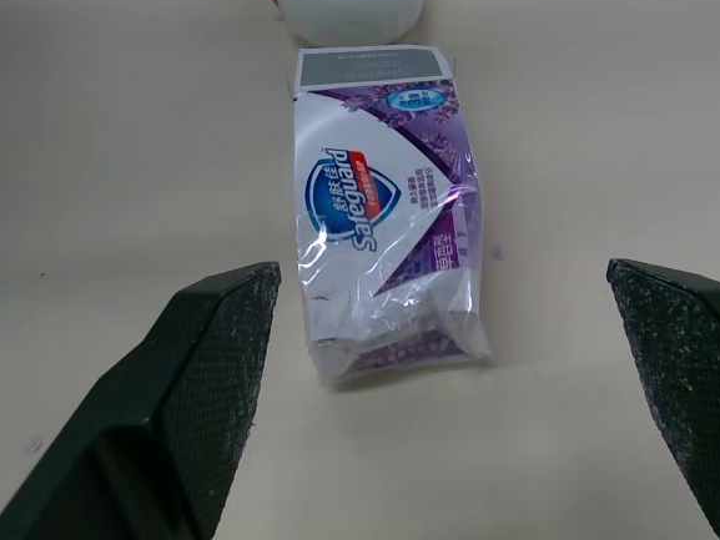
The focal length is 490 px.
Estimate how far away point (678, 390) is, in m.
0.079
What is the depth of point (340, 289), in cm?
13.3
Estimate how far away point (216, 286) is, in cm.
8.0
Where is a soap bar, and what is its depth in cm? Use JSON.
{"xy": [388, 197], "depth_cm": 14.8}
